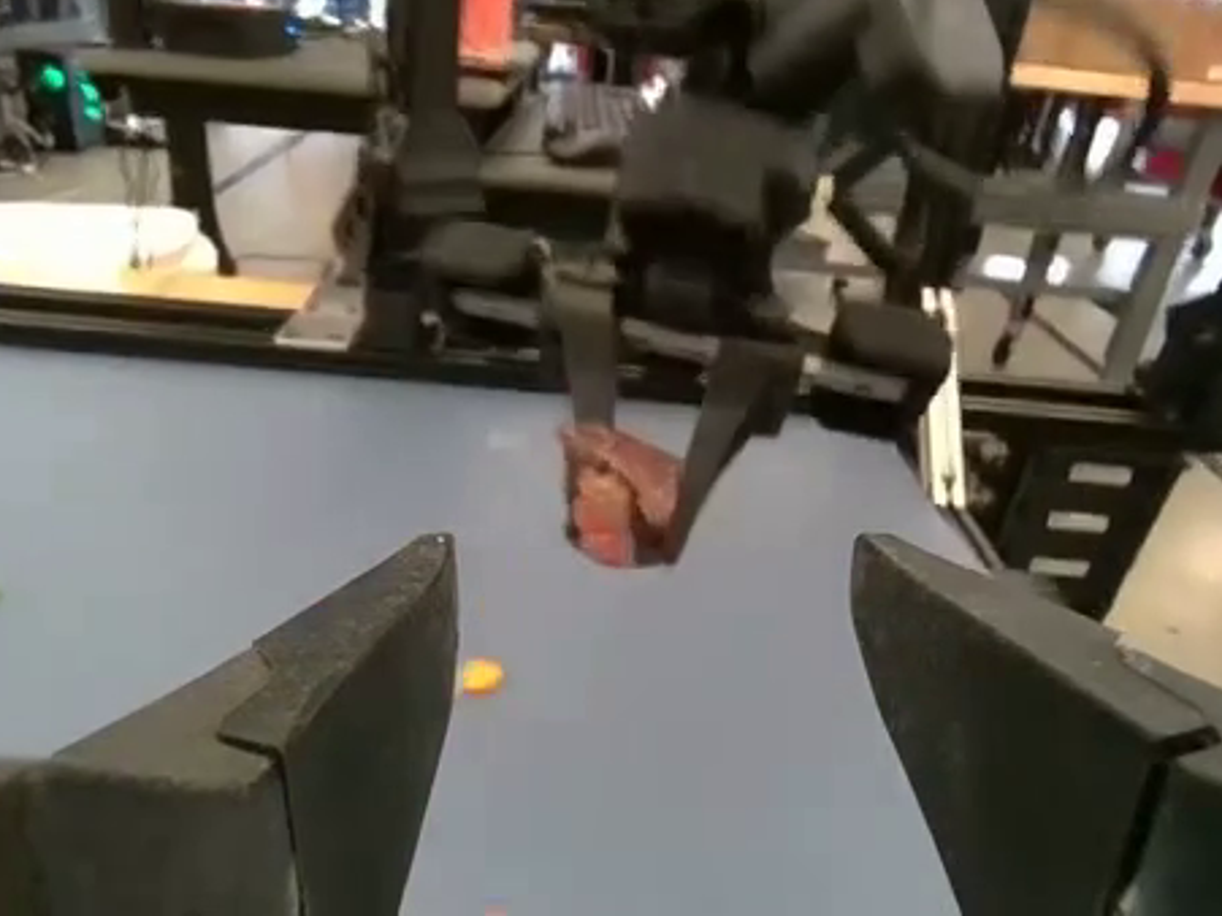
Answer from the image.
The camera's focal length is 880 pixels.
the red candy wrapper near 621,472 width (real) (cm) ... 4
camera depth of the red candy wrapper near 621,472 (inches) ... 11
